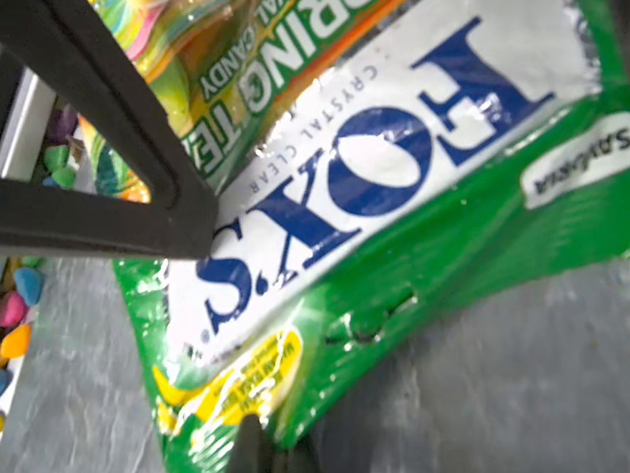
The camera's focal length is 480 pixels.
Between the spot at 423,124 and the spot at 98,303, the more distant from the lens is the spot at 98,303.
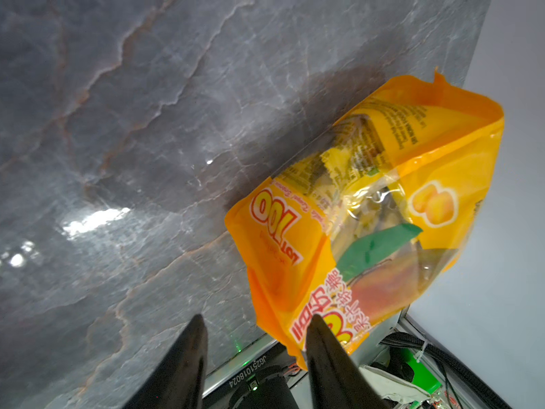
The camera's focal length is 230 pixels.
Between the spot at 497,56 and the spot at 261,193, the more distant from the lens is the spot at 497,56.
